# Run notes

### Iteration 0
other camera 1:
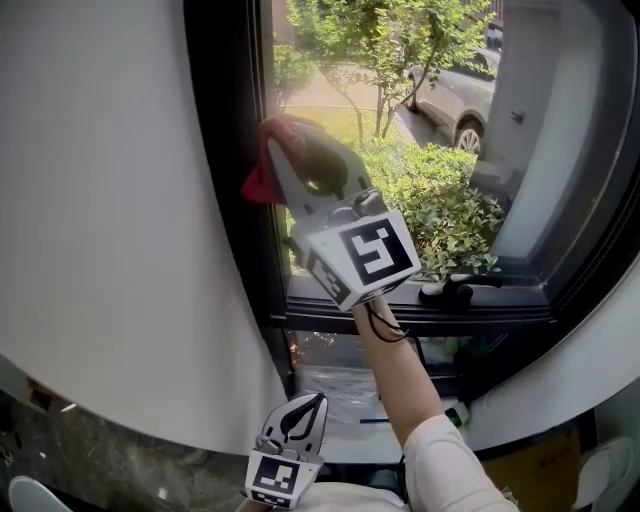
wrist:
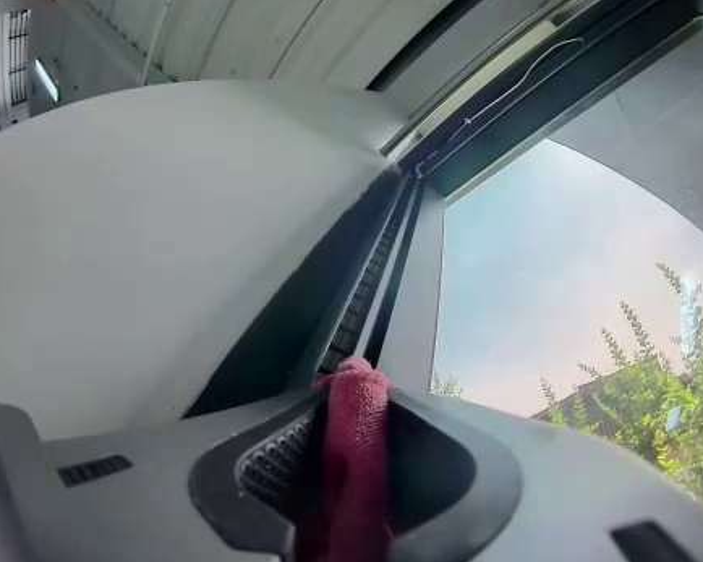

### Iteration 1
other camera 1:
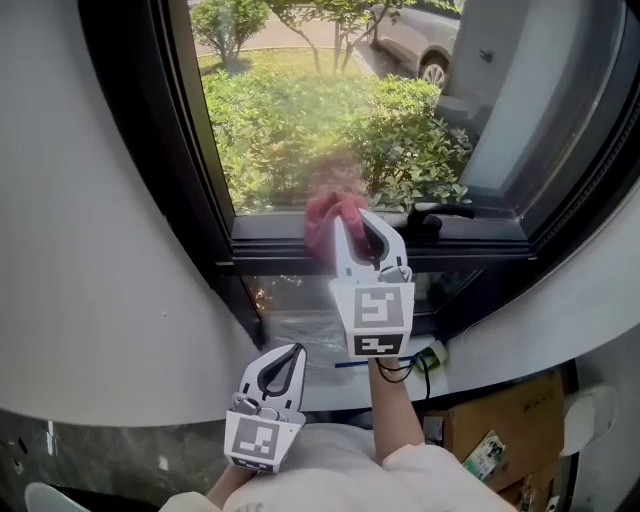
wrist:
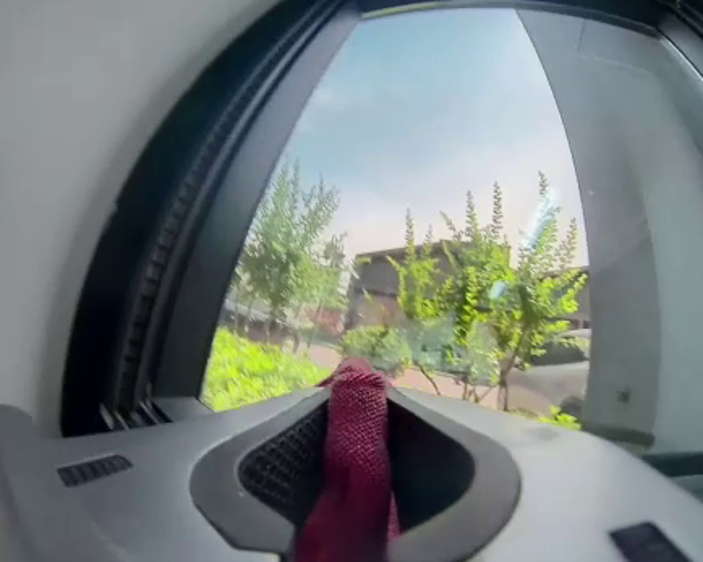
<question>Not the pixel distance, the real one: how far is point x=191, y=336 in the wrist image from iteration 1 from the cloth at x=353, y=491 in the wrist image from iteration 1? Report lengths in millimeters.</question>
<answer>Approx. 205 mm</answer>
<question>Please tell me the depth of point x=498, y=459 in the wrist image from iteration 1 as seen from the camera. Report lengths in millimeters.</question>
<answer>Approx. 47 mm</answer>
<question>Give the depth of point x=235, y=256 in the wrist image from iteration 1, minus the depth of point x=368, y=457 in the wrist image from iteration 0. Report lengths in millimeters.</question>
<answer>165 mm</answer>
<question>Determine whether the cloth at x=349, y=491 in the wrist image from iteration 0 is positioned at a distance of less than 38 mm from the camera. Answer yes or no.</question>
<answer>No</answer>
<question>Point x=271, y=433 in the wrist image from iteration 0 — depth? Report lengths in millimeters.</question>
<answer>Approx. 66 mm</answer>
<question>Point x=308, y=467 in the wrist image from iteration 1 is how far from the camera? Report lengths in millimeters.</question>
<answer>Approx. 83 mm</answer>
